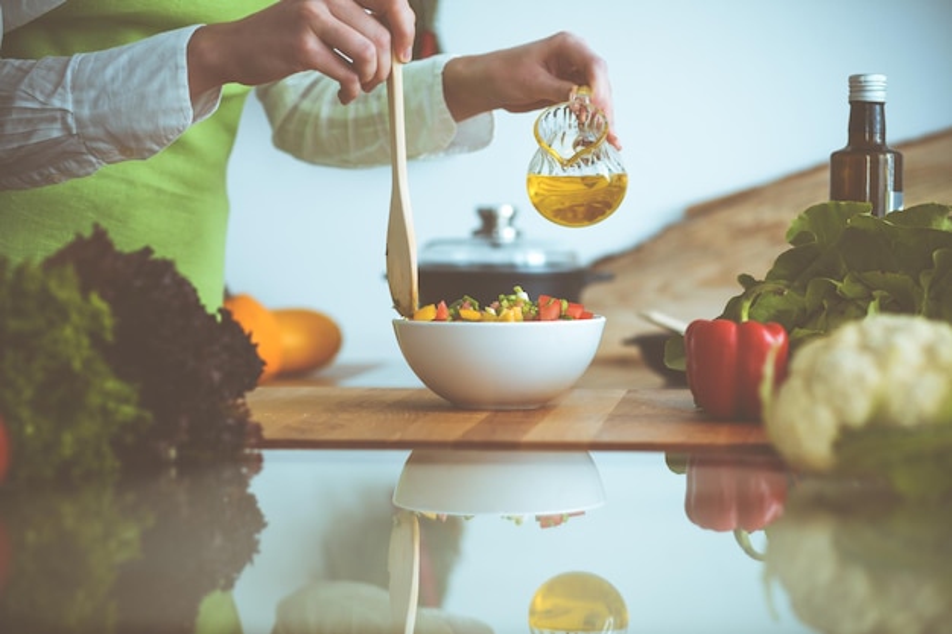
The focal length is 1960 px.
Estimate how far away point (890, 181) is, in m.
1.712
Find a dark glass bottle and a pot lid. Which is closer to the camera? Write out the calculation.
Dark glass bottle: pixel (867, 151), depth ≈ 170.4 cm
Pot lid: pixel (496, 247), depth ≈ 223.3 cm
Depths: 170.4 < 223.3
Closer to the camera: dark glass bottle
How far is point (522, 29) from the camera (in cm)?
273.9
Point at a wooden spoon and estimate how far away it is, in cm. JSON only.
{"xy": [399, 206], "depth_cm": 163.4}
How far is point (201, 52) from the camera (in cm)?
167.5
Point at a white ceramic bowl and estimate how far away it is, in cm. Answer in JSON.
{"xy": [499, 359], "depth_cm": 159.4}
